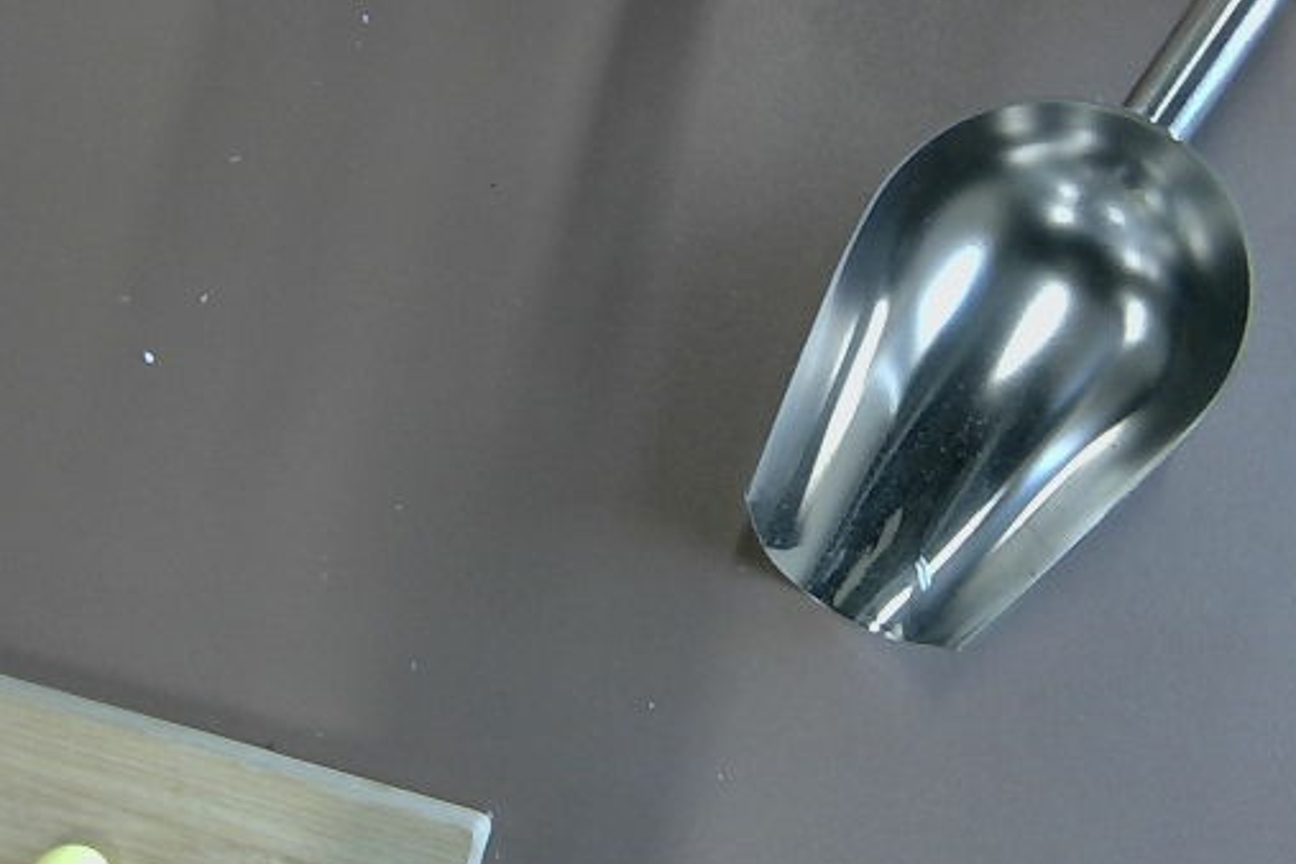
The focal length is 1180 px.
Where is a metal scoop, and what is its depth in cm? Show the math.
Position in the image: (1036, 310)
Edges: (1003, 108), (1238, 343)
Span in the image = √((1238 − 1003)² + (343 − 108)²) = 332 px
True span ≈ 8.0 cm
Distance = focal length × true span ÷ span in the image = 1180 × 8.0 ÷ 332 = 28.4 cm
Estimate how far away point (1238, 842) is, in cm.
31.0
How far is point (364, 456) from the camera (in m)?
0.337
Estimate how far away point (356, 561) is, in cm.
33.4
